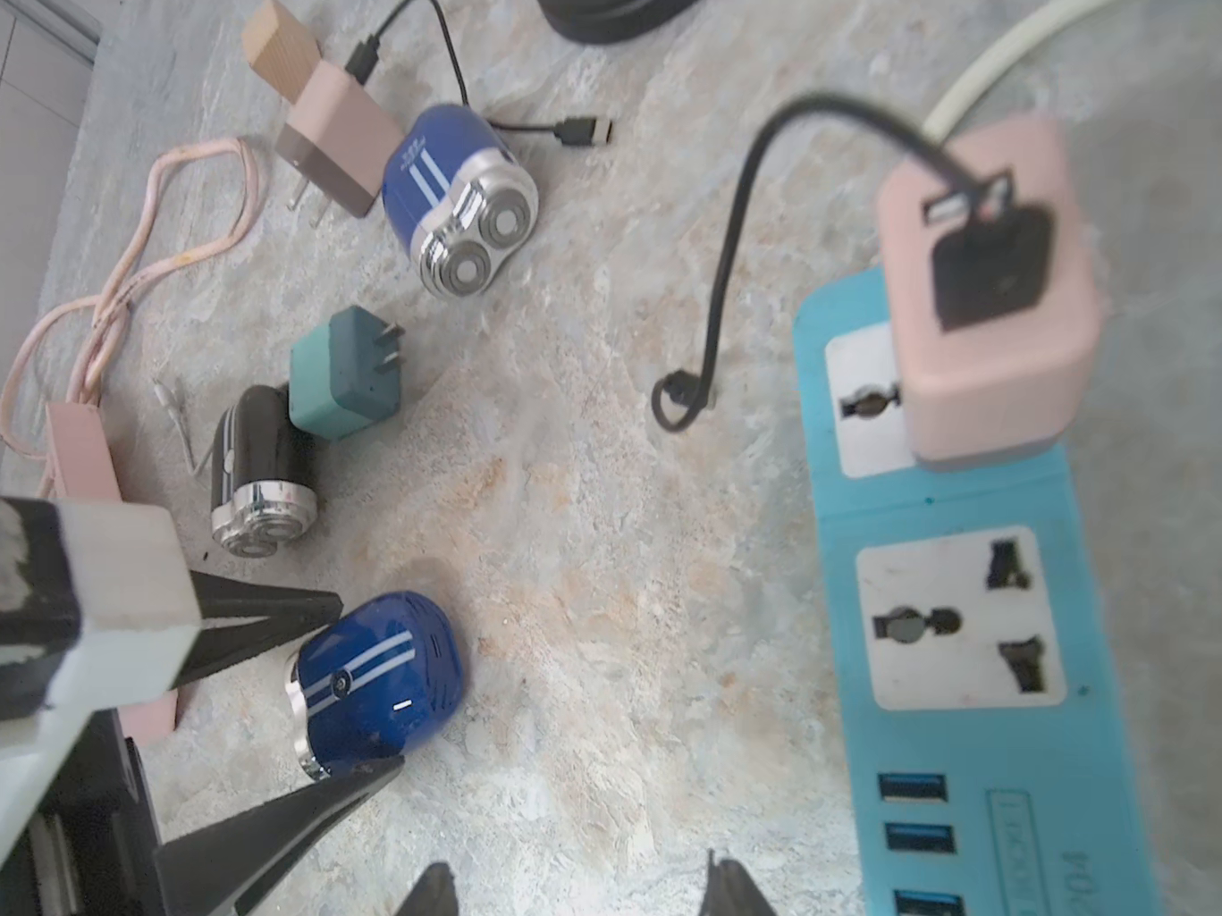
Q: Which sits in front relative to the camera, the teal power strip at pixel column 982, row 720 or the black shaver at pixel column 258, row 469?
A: The teal power strip.
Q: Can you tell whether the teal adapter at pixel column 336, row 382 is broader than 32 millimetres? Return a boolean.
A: True
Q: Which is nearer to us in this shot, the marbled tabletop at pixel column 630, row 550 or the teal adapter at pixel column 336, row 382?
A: The marbled tabletop.
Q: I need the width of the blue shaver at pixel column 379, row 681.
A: 66 millimetres.
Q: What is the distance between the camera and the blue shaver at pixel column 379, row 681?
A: 214 millimetres.
